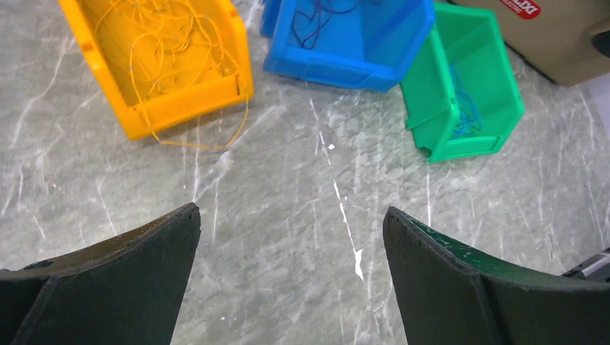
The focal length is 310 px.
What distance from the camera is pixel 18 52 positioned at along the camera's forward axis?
26.6 cm

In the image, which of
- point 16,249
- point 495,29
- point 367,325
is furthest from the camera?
point 495,29

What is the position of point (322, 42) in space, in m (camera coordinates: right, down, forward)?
(0.023, -0.164, 0.383)

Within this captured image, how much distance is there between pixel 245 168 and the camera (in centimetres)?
31.7

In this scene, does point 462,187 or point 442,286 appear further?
point 462,187

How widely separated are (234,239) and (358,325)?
0.524 ft

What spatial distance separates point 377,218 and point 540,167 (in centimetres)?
32.6

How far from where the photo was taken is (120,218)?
10.54 inches

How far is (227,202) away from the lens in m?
0.30

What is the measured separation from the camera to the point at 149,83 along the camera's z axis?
11.68 inches

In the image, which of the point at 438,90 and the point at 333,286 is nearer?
the point at 333,286

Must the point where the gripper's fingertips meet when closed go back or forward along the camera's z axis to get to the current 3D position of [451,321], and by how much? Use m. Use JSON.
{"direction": "back", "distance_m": 0.070}

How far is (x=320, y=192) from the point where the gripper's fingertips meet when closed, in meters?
0.19

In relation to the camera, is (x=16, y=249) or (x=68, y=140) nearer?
(x=16, y=249)

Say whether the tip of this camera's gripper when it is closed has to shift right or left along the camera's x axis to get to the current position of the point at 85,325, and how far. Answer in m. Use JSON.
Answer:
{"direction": "left", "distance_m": 0.045}

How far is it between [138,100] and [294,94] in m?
0.16

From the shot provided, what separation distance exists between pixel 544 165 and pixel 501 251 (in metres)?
0.18

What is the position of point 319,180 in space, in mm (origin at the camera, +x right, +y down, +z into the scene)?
(17, 6, 345)

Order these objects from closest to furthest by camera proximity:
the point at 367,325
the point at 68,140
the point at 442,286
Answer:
the point at 442,286 → the point at 68,140 → the point at 367,325

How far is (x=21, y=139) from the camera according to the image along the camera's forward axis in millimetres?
254

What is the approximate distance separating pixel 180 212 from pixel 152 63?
9.30 inches

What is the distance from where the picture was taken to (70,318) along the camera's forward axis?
0.07 m

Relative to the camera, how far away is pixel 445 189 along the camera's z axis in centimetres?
40.8

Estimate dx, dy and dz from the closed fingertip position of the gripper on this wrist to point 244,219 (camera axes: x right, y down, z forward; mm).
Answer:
(-53, 27, 156)

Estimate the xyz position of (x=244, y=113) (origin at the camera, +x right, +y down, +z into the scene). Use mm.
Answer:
(-64, -65, 329)

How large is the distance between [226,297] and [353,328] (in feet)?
0.45

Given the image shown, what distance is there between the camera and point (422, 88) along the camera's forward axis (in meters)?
0.38
